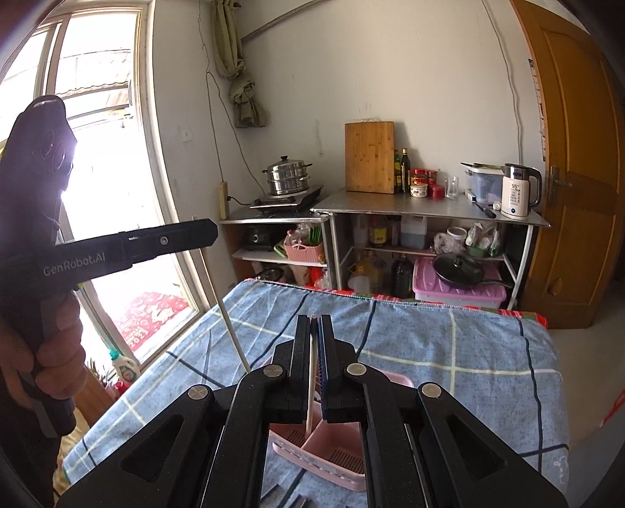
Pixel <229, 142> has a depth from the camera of 138.6cm.
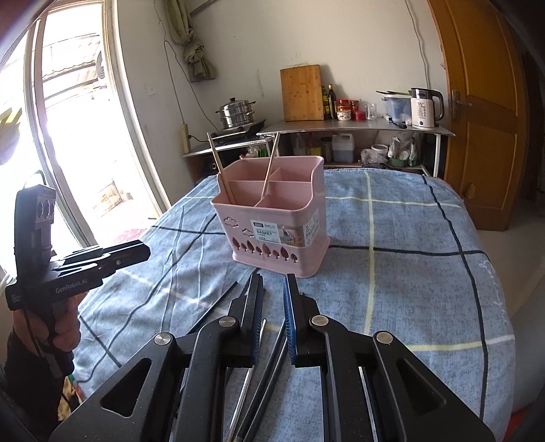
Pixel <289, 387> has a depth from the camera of 16.5cm.
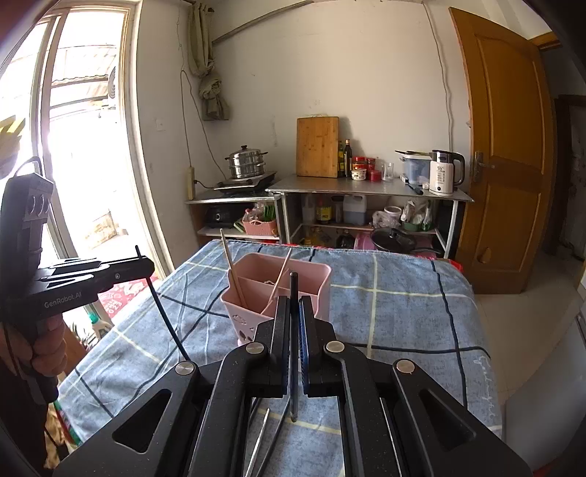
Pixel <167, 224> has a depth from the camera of 136.9cm.
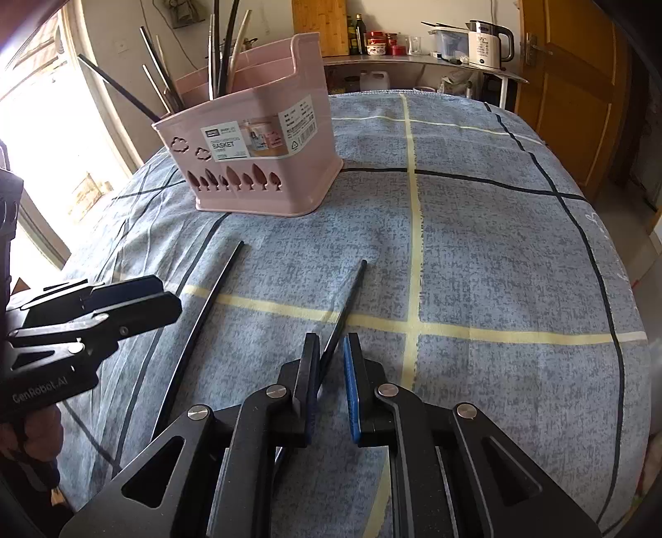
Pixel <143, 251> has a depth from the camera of 21.6cm.
